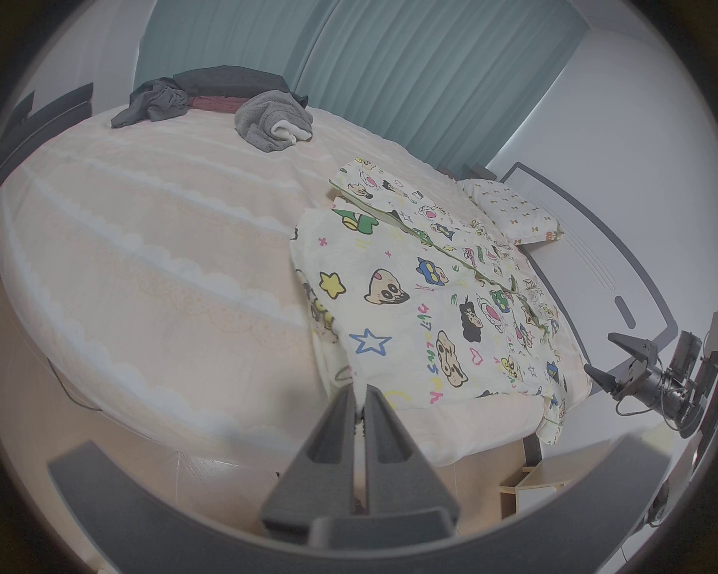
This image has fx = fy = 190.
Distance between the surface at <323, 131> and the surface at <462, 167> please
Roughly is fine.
61 inches

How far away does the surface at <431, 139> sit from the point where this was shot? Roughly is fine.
50 inches

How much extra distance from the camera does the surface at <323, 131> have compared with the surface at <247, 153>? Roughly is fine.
10 inches

